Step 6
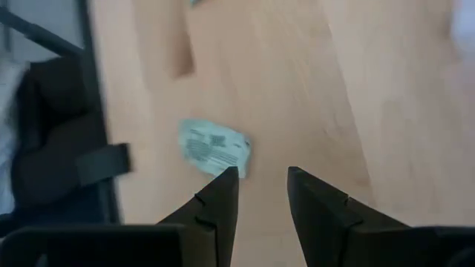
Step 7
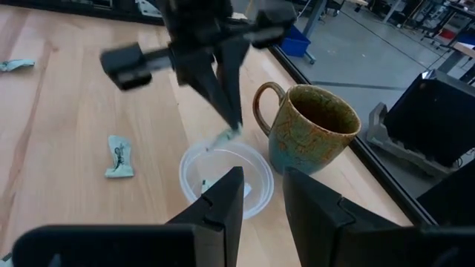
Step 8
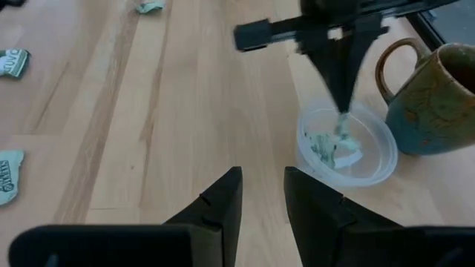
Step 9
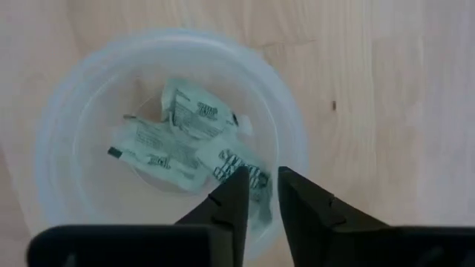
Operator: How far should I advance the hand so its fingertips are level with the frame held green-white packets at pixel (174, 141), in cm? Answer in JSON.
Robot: {"answer_cm": 1.6}
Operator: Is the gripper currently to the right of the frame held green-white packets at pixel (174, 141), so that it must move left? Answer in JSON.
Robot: {"answer": true}
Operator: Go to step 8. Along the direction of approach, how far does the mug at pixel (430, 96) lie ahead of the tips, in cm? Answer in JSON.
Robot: {"answer_cm": 13.9}
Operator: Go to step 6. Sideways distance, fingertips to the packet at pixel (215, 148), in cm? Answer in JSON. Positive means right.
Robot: {"right_cm": -2.7}
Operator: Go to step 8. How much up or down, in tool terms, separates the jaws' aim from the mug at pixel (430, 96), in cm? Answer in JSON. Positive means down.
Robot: {"down_cm": -0.9}
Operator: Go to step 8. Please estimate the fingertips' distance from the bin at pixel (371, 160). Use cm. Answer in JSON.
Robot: {"answer_cm": 19.7}
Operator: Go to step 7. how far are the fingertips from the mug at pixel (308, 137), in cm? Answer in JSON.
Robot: {"answer_cm": 17.9}
